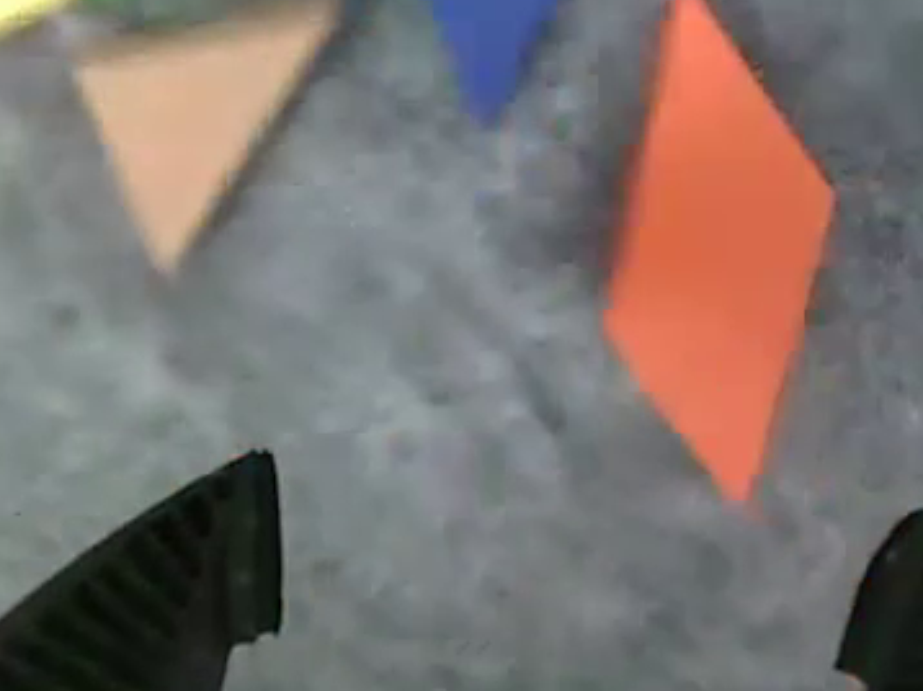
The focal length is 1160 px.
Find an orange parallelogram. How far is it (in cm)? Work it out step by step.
Pixel: (720, 238)
Endpoints: (620, 223), (819, 268)
Apparent size = sqrt((819 - 620)^2 + (268 - 223)^2) = 204 px
Physical size: about 2.7 cm
Distance from the camera = focal length * physical size / apparent size = 1160 * 2.7 / 204 = 15.4 cm
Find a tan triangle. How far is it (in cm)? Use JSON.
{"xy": [192, 117], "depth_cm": 15.6}
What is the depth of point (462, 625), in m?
0.207
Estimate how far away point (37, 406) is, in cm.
18.9
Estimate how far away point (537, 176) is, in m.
0.166
